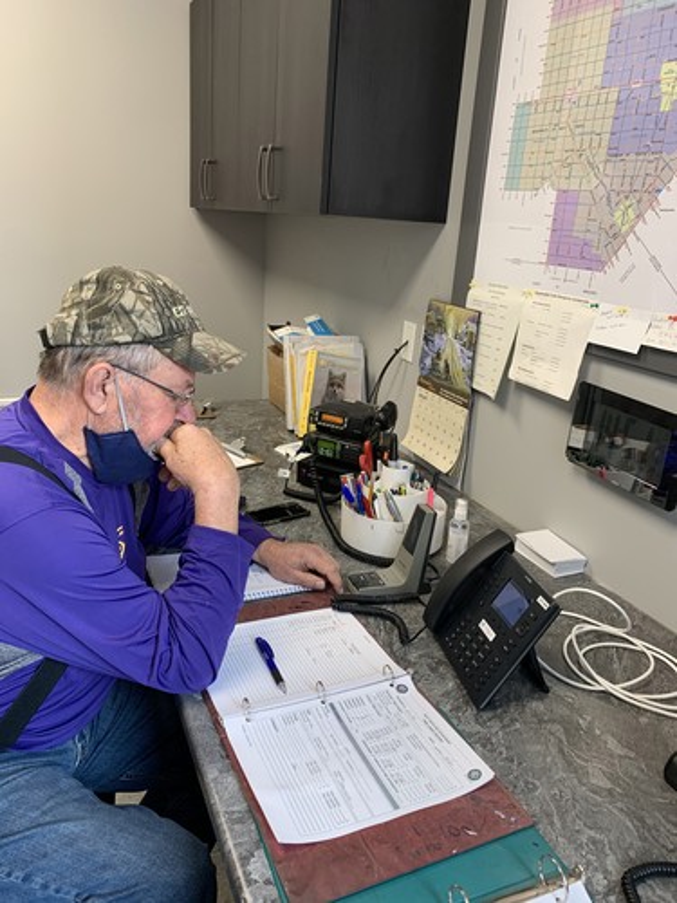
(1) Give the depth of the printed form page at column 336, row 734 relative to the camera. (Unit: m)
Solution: 1.033 metres.
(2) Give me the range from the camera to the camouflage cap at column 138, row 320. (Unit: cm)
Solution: 112.5 centimetres.
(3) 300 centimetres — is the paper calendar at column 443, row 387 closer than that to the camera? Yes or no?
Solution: Yes.
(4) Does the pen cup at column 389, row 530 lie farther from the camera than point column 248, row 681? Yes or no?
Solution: Yes.
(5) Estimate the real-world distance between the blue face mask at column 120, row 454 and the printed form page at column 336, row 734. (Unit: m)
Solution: 0.418 metres.
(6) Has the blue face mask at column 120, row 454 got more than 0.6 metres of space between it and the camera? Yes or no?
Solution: Yes.
